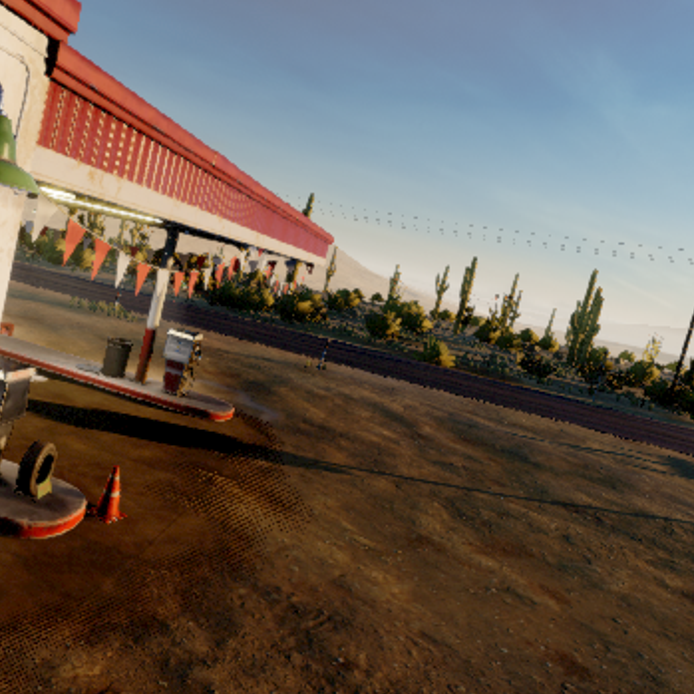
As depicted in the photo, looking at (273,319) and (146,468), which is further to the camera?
(273,319)

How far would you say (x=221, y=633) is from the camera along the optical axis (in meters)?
6.60

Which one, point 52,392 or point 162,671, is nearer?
point 162,671

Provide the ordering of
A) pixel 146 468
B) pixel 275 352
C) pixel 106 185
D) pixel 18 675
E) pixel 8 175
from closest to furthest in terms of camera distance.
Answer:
pixel 8 175 < pixel 106 185 < pixel 18 675 < pixel 146 468 < pixel 275 352

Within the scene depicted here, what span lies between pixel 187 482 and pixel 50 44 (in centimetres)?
809

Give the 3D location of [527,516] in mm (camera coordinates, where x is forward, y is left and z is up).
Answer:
(13500, -3351, -3255)

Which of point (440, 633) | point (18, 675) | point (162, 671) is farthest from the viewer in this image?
point (440, 633)

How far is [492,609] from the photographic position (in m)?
9.15

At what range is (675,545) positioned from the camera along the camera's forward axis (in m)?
14.0

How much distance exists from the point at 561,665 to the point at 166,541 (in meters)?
4.94

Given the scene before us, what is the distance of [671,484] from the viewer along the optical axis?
19076mm

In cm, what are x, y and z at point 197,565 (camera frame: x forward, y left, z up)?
(786, 191, -271)

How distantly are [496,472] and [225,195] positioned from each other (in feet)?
36.7

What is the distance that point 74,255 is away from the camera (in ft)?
125

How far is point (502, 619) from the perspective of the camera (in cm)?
894

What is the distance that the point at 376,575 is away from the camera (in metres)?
9.05

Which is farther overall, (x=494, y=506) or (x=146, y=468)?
(x=494, y=506)

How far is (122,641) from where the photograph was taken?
596cm

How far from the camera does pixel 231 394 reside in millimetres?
17176

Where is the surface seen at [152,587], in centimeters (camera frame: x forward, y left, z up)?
(703, 224, -270)

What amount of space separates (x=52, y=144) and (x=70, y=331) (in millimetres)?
17233

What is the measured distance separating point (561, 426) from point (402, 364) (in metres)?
8.09

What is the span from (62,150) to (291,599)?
19.3 ft
